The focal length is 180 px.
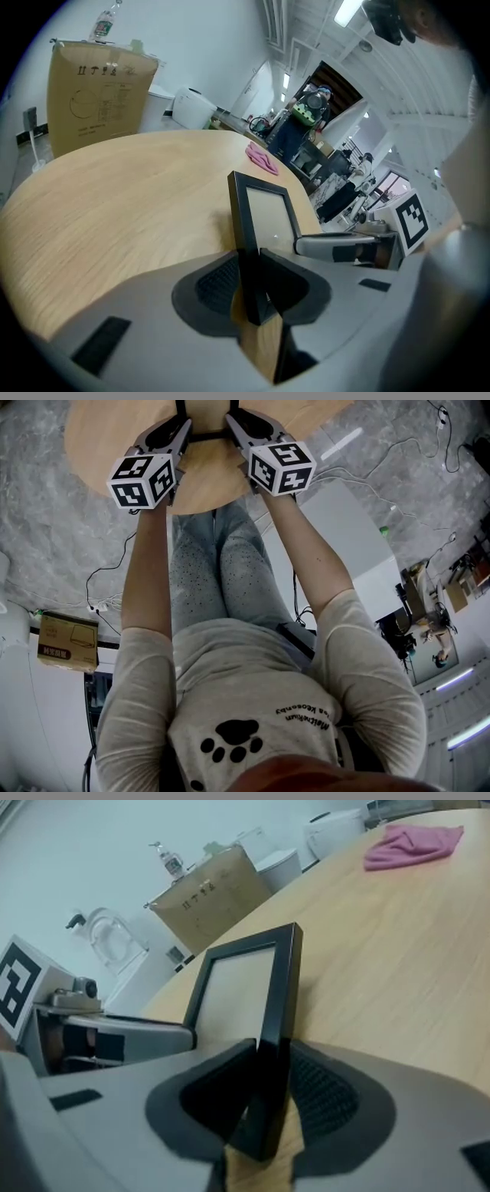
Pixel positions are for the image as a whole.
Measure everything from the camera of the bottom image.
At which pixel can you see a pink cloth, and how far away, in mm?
(413,844), 133 mm

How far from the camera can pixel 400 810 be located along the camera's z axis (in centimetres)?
86.8

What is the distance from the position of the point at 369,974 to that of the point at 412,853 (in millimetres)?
228

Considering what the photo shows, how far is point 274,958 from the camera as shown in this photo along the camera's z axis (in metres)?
0.12

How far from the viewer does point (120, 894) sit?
1.30 metres

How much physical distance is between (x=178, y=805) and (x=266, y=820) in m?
0.82

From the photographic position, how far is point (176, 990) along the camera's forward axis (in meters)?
0.34

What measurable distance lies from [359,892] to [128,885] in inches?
70.30

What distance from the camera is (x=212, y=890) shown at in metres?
0.80

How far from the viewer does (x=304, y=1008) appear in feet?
0.46

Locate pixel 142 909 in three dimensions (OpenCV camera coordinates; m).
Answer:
(-0.935, -0.715, 1.419)

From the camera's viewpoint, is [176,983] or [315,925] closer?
[315,925]

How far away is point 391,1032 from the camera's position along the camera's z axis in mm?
89

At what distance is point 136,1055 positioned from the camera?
0.456 feet

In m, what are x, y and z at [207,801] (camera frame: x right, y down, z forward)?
(-0.398, -1.615, 1.014)

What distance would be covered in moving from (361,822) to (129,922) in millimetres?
2230

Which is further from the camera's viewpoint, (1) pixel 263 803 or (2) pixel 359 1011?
(1) pixel 263 803

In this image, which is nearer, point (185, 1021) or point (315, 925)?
point (185, 1021)
